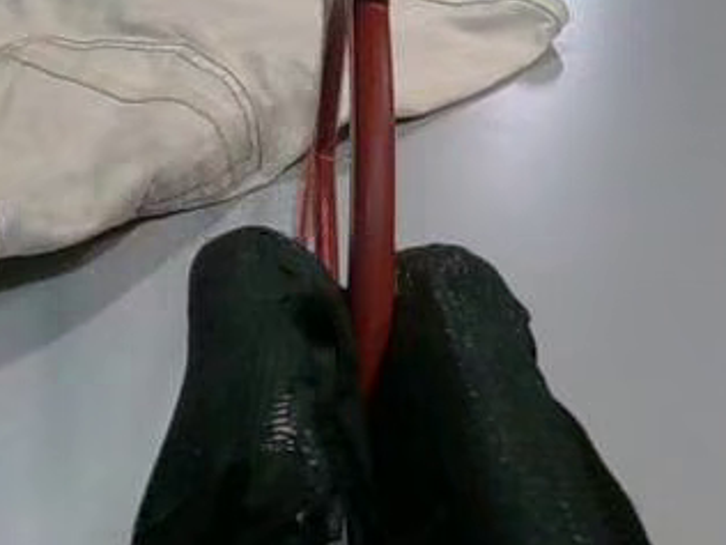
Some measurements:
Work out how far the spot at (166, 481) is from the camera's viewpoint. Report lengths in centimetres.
About 6.9 centimetres
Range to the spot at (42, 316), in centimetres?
About 28.2 centimetres
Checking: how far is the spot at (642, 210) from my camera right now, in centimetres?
About 35.5 centimetres
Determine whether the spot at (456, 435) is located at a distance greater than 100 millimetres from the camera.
No
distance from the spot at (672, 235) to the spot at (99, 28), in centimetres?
About 24.7 centimetres
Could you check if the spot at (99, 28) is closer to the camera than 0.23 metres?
No
